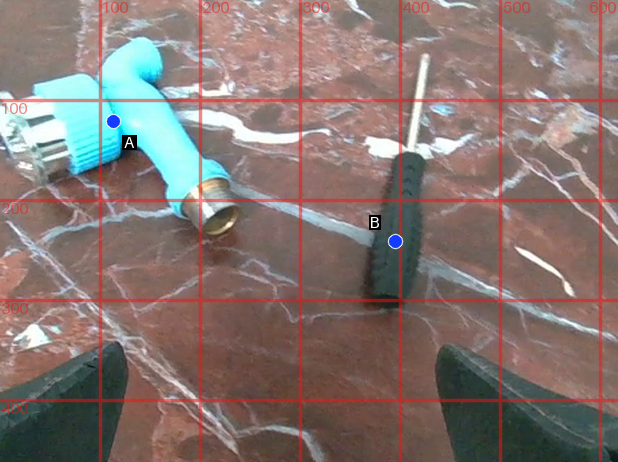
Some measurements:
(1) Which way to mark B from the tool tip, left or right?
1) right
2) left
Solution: 1)
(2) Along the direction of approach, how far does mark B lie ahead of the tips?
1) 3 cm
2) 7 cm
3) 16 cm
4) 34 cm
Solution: 2)
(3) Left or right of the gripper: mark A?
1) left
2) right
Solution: 1)
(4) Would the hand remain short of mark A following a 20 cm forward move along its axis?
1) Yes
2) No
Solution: 2)
